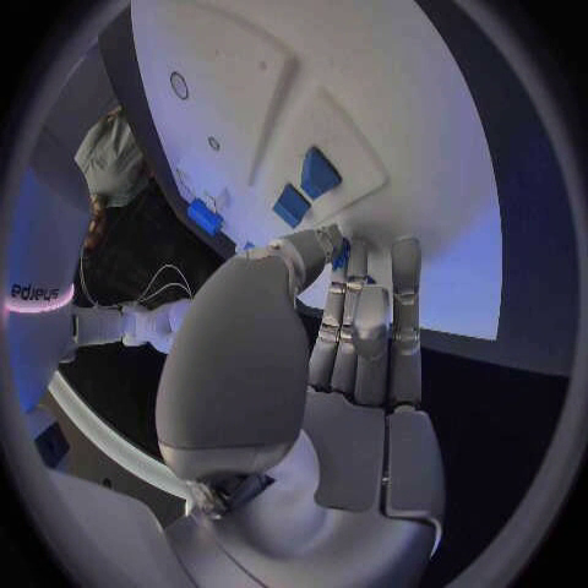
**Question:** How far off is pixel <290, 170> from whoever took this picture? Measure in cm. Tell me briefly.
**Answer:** Somewhere near 10.2 centimetres.

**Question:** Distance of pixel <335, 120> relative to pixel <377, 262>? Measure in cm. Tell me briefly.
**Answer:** Roughly 10.2 centimetres in a straight line.

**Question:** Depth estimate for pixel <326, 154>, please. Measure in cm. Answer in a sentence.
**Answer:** I'd say 7.9 centimetres.

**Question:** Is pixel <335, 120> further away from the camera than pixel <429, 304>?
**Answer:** no

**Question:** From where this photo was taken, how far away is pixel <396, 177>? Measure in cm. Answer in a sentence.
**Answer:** Its depth is about 7.2 centimetres.

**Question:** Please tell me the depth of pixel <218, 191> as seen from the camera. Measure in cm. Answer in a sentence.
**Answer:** Its depth is about 17.3 centimetres.

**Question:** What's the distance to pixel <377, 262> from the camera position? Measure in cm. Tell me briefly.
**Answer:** Depth: 13.6 centimetres.

